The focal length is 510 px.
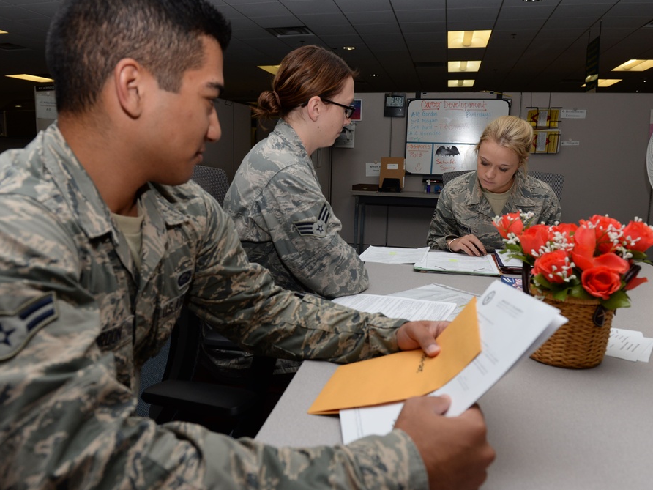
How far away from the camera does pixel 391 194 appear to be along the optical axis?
13.8ft

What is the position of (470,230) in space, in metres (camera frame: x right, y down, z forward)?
(0.62, -0.06, 2.21)

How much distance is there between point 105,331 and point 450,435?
1.50ft

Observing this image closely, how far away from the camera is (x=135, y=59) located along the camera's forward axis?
66cm

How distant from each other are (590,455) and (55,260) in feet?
2.21

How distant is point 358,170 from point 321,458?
4128 mm

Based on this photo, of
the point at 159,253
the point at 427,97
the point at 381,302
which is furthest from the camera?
the point at 427,97

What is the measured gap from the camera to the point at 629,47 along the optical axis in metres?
6.96

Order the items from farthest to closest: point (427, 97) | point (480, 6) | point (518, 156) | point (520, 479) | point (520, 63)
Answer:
1. point (520, 63)
2. point (480, 6)
3. point (427, 97)
4. point (518, 156)
5. point (520, 479)

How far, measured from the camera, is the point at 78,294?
1.72ft

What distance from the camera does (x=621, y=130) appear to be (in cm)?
421

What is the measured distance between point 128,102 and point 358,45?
6.93 m

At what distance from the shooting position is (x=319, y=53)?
1.54 meters

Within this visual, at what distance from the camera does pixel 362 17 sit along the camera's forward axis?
576cm

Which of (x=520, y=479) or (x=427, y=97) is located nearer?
(x=520, y=479)

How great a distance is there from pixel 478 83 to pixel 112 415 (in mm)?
10611

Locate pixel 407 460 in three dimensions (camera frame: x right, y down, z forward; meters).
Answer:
(0.08, 0.22, 0.53)

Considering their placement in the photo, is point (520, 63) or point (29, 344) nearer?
point (29, 344)

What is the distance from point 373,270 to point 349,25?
5.24m

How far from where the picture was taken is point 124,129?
0.69 meters

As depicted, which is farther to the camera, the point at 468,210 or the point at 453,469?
the point at 468,210

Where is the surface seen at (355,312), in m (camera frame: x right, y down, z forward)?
(0.05, 0.13, 0.95)

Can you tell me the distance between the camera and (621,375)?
887mm
